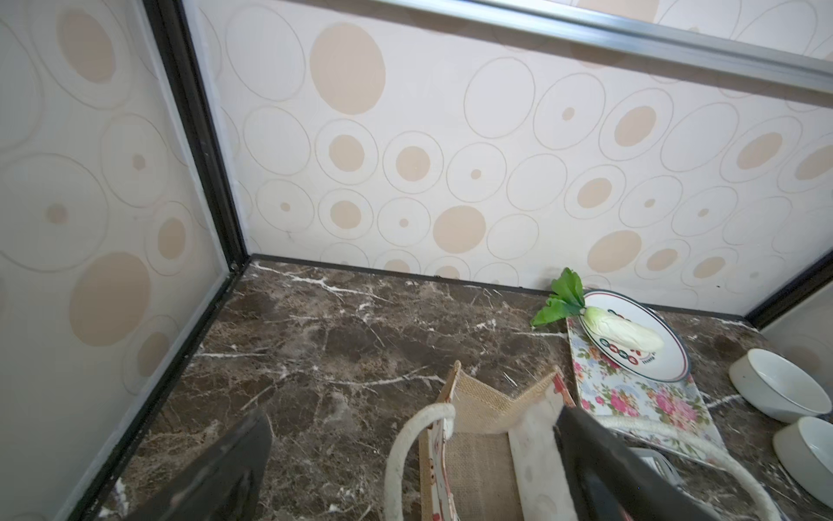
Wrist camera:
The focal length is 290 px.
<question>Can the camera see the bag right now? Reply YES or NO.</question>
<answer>YES</answer>
